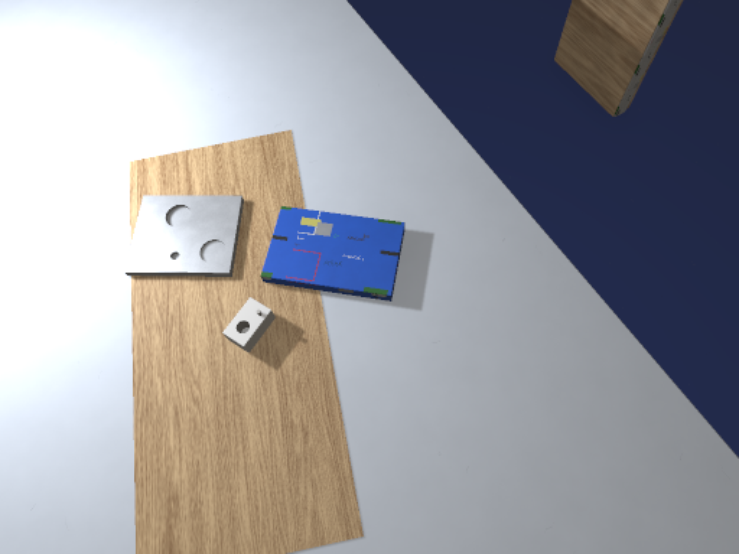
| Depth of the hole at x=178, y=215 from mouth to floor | 0.6 cm |
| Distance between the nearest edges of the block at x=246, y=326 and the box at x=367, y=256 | 3.7 cm |
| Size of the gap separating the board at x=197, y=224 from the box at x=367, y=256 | 4.9 cm |
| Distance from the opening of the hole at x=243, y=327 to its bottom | 2.6 cm |
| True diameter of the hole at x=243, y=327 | 1.9 cm |
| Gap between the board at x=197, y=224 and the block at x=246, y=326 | 6.0 cm |
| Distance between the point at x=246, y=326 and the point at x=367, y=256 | 19.9 cm |
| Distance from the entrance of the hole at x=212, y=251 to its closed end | 0.4 cm |
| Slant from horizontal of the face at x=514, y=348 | 0° |
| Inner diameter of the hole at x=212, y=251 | 3.9 cm |
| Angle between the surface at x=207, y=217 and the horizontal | 0° |
